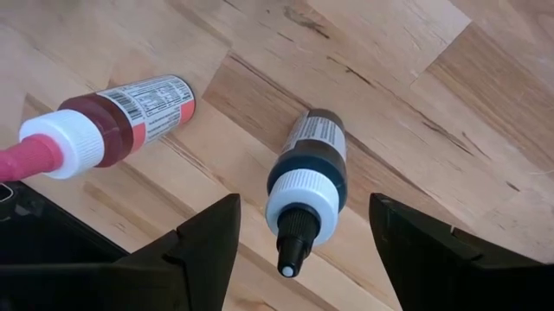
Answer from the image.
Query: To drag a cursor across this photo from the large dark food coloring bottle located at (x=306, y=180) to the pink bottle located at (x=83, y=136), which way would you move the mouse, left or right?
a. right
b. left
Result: b
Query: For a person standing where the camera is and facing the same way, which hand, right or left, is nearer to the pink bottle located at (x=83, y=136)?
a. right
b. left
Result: b
